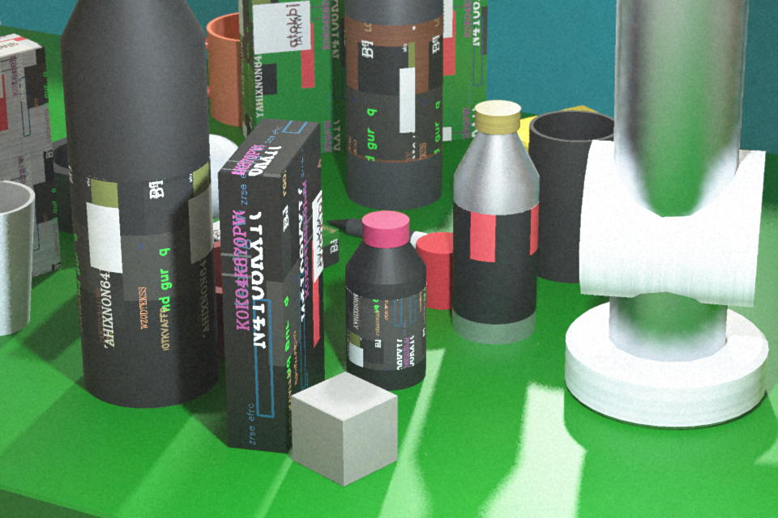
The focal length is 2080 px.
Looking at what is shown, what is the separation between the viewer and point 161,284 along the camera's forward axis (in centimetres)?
128.8

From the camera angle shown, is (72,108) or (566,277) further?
(566,277)

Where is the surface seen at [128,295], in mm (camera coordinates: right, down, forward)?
(-161, 23, 1289)

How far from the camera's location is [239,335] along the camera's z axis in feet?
4.07

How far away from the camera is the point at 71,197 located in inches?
50.95

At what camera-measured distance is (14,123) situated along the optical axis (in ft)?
4.77

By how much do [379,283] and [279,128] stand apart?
122 mm

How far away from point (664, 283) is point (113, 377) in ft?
1.15

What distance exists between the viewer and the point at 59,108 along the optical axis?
72.34 inches

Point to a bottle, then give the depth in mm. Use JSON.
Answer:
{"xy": [495, 231], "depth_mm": 1369}

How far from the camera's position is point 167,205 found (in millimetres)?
1269

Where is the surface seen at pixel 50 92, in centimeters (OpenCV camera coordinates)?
(-30.5, -15.0, 187.5)

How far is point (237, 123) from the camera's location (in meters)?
1.79

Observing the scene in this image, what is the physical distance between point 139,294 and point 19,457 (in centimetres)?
12.4

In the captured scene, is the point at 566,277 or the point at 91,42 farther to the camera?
the point at 566,277

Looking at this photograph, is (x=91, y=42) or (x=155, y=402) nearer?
(x=91, y=42)

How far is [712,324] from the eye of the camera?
4.260ft

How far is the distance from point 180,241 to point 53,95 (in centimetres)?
62.3
